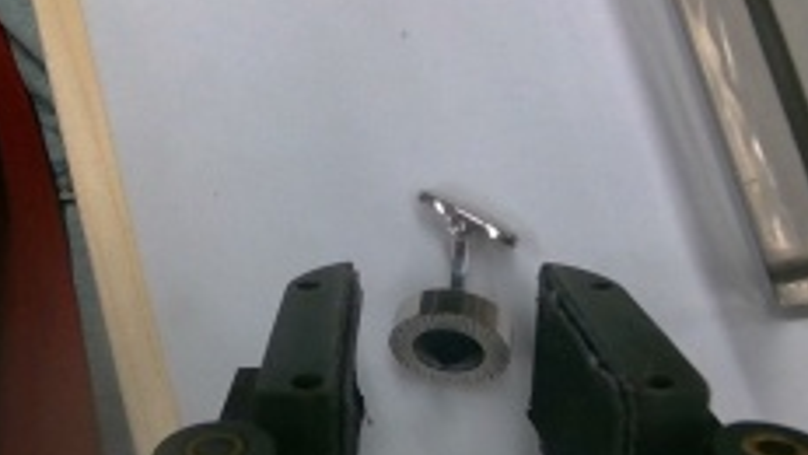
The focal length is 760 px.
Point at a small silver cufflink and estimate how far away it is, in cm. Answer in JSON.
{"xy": [449, 334], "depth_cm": 10.8}
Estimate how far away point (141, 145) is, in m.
0.135
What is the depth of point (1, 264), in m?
0.234
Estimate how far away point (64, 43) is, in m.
0.138
